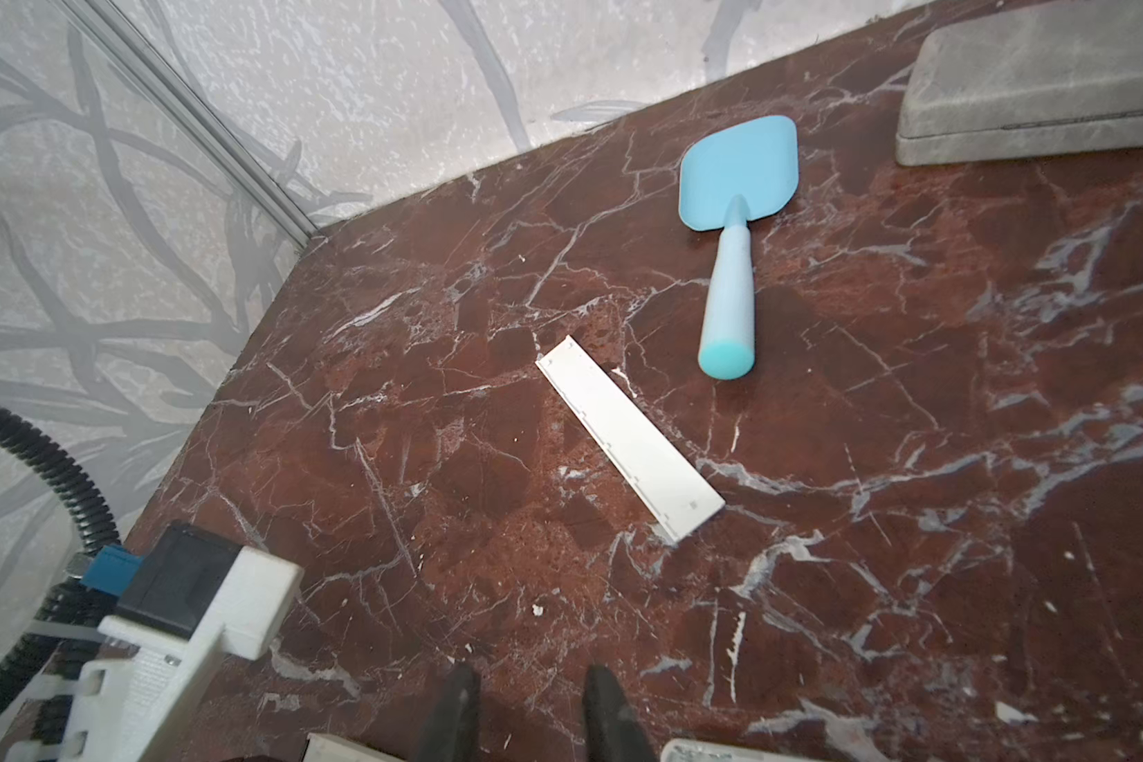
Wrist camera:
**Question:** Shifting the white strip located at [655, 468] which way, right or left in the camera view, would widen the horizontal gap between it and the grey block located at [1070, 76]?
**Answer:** left

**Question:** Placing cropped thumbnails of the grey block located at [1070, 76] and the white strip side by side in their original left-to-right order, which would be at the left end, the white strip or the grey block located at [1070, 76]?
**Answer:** the white strip

